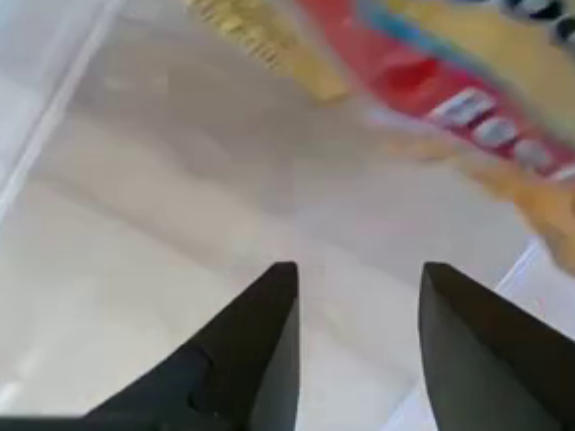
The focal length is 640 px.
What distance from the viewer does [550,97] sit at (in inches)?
3.17

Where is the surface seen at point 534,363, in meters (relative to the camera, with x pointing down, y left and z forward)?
(0.016, -0.027, 0.070)

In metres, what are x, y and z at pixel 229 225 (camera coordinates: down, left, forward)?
(0.002, 0.014, 0.158)

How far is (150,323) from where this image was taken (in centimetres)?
16.7

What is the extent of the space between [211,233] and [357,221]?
3.6 centimetres

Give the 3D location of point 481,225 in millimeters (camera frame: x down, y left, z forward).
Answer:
(2, -49, 161)

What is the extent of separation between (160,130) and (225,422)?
99 millimetres

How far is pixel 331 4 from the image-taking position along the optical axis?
0.264 ft

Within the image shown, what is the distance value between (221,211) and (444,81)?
0.267 feet

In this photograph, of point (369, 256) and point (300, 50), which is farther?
point (369, 256)

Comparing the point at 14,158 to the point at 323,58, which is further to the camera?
the point at 14,158

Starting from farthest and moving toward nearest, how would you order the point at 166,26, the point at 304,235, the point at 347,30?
the point at 304,235
the point at 166,26
the point at 347,30

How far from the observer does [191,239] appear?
6.24 inches

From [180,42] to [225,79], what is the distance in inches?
0.50

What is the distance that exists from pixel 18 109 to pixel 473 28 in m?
0.107

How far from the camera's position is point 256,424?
0.064 meters

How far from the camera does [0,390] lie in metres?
0.172

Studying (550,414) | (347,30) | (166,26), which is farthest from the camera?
(166,26)

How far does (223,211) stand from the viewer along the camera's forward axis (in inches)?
6.14

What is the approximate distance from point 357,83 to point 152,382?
0.053 meters

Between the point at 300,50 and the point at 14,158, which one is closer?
the point at 300,50

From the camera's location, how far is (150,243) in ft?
0.519

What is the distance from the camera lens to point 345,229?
6.29 inches
